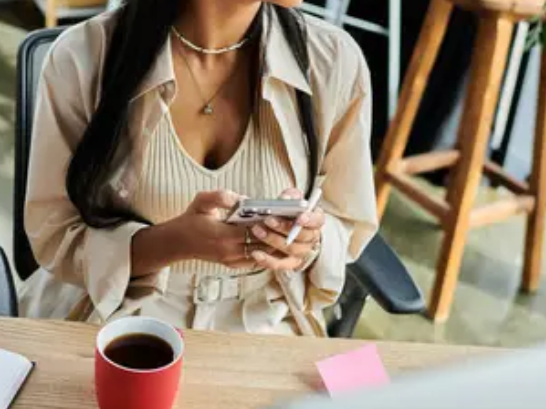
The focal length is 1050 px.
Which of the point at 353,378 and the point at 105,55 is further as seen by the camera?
the point at 105,55

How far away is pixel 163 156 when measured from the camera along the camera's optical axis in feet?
4.75

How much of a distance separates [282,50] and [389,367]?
0.49 metres

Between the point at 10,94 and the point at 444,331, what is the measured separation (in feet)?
5.54

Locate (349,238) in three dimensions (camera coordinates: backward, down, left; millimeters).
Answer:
(-1549, 48, -110)

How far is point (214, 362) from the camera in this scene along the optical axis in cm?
121

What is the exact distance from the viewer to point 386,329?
257 centimetres

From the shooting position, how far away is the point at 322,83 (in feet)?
4.97

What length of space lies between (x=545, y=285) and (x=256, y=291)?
5.03ft

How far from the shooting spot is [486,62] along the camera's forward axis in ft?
7.95

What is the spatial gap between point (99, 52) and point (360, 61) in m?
0.38

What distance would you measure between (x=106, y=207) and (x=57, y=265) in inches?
4.2

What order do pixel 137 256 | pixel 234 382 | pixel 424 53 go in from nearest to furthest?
pixel 234 382
pixel 137 256
pixel 424 53

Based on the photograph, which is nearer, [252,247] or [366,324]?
[252,247]

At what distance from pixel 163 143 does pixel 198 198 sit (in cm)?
15

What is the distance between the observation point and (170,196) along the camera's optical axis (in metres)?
1.45

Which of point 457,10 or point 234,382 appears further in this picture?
point 457,10

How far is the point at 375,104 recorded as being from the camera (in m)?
3.42

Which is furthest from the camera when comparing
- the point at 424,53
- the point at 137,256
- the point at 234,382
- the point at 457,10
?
the point at 457,10

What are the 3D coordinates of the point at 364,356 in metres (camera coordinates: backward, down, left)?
(-1.25, 0.18, -0.10)

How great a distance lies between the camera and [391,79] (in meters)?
3.04

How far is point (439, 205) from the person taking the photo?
261cm

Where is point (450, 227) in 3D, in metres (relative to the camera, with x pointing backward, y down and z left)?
(-2.57, 0.05, -0.42)
